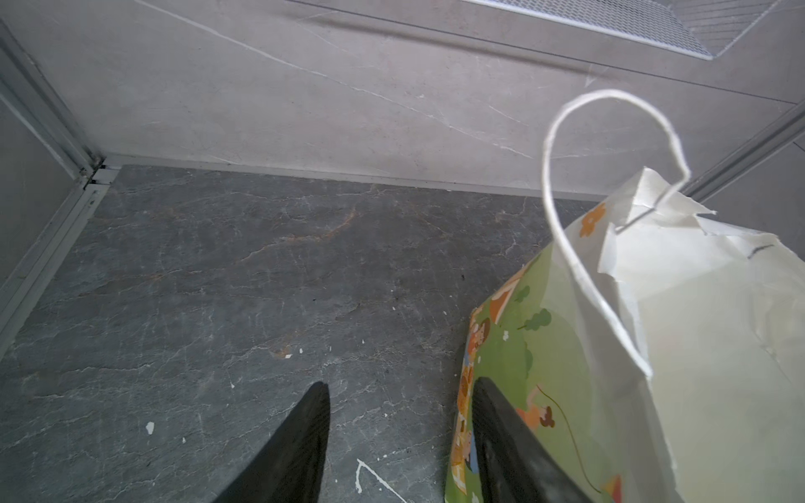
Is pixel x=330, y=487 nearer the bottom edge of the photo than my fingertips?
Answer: Yes
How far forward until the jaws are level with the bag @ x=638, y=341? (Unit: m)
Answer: Approx. 0.029 m
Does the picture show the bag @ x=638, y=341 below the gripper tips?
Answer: No
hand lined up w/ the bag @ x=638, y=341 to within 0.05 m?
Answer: No
